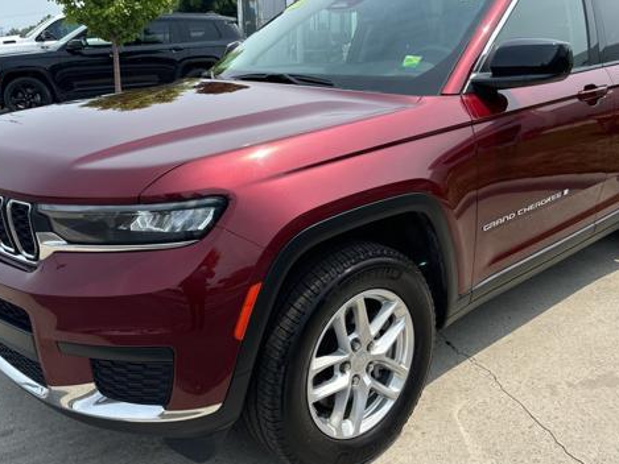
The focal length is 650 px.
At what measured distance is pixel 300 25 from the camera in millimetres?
3556

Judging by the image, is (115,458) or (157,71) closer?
(115,458)

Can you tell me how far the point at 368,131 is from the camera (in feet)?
7.42

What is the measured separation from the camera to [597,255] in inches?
177

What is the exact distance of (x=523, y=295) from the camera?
152 inches

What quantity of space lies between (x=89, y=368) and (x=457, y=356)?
6.16 feet

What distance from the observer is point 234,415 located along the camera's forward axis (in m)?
2.06

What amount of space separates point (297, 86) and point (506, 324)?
67.9 inches

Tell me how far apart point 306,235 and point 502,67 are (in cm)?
114

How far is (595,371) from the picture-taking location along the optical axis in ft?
10.0

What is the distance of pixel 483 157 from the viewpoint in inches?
103

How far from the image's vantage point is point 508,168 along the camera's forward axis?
2.74 meters

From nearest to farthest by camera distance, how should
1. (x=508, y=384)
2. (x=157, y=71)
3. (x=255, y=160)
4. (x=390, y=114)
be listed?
(x=255, y=160) → (x=390, y=114) → (x=508, y=384) → (x=157, y=71)

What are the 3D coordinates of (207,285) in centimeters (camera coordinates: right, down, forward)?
(-29, 15, 187)

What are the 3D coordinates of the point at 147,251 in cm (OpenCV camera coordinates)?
(-46, 5, 188)

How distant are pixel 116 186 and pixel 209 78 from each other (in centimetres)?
170

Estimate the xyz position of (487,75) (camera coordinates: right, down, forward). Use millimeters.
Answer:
(744, -653, 2678)

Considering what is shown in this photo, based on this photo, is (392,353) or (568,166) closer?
(392,353)

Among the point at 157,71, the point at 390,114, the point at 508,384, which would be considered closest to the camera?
the point at 390,114

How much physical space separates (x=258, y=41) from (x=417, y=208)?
5.96 ft

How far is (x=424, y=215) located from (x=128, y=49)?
10.7 meters

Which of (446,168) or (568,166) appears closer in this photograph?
(446,168)

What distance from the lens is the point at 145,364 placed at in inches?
76.4
